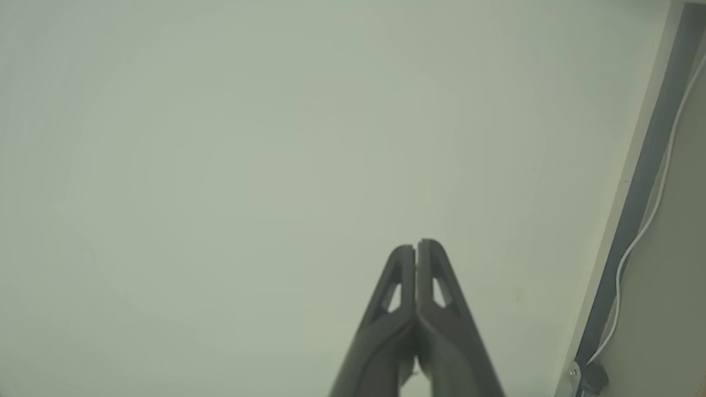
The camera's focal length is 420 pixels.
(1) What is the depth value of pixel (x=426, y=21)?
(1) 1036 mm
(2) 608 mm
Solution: (2)
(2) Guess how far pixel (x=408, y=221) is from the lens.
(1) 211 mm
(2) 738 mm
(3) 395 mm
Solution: (2)
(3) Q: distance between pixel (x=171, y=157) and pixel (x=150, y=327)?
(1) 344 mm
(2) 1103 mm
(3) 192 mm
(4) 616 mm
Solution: (1)
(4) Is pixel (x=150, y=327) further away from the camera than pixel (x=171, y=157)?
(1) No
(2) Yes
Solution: (2)
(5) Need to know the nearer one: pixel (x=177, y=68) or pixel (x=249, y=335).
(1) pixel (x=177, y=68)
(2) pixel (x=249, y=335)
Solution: (1)
